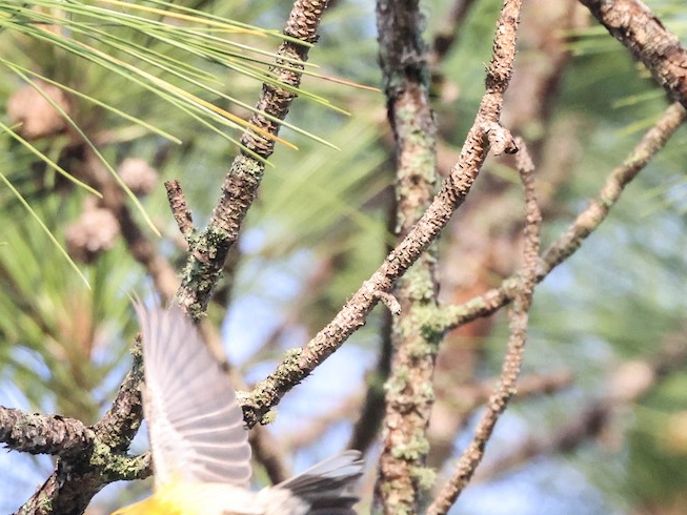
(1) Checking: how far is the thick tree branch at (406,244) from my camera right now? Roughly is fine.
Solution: 0.74 m.
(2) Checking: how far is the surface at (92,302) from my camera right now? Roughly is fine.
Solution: 1.24 m.
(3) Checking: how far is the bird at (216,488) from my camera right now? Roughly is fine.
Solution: 0.89 m.
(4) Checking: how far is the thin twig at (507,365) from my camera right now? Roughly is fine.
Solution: 0.87 m.
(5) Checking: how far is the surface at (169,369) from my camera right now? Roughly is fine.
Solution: 0.78 m.
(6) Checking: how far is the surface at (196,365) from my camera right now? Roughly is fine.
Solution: 0.79 m.
